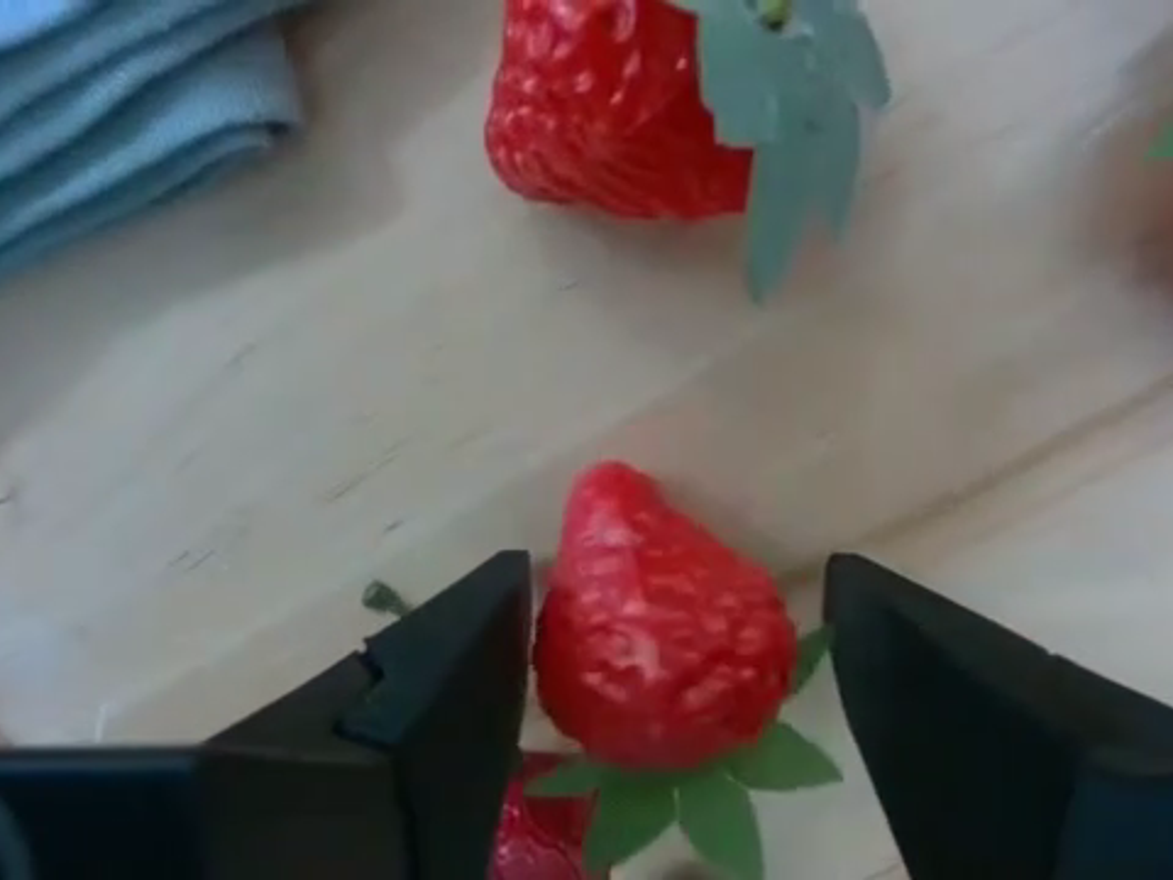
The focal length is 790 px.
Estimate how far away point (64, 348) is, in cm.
10.4
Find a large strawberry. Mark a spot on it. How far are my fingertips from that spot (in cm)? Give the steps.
Where the fingertips would meet: pixel (681, 585), depth ≈ 11.0 cm
Large strawberry: pixel (653, 94), depth ≈ 6.9 cm
Ahead = object depth − fingertip depth = 6.9 − 11.0 = -4.1 cm
Right of the fingertips ≈ -0.6 cm
Down from the fingertips ≈ -5.0 cm
Distance = √(ahead² + right² + down²) = √((-4.1)² + (-0.6)² + (-5.0)²) = 6.5 cm
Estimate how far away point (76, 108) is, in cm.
8.2
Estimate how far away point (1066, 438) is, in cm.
10.1
